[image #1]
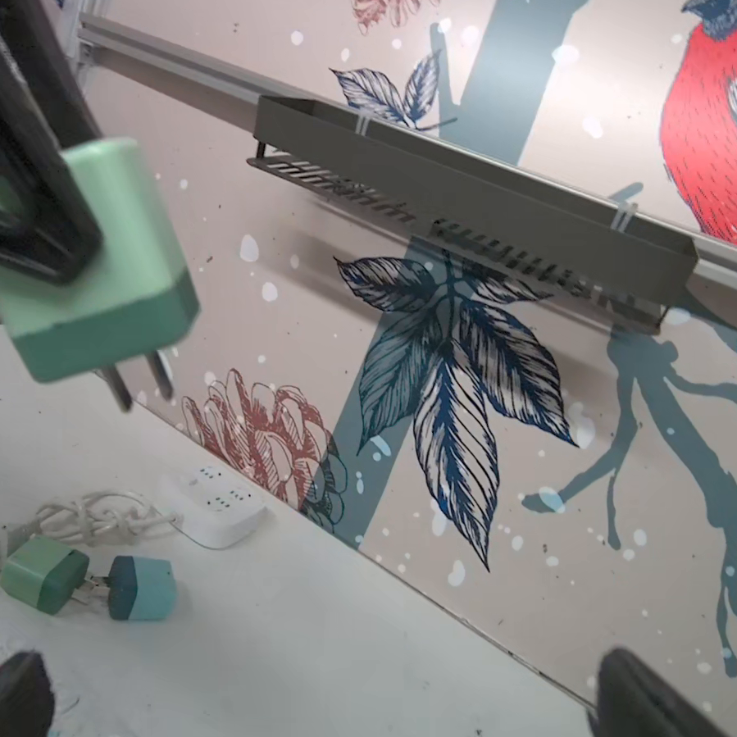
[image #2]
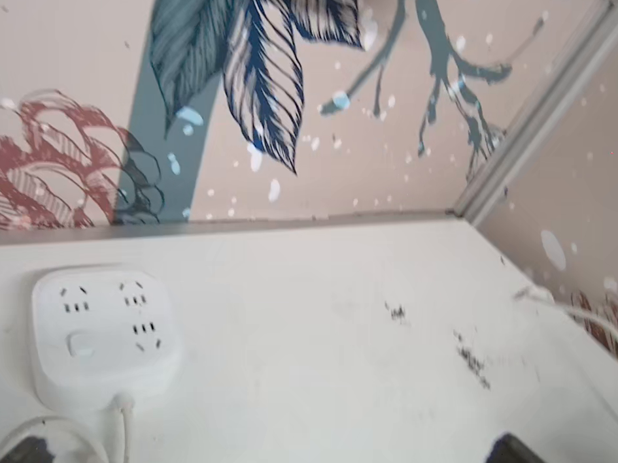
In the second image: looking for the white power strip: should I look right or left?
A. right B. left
B. left
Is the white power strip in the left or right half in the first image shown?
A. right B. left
B. left
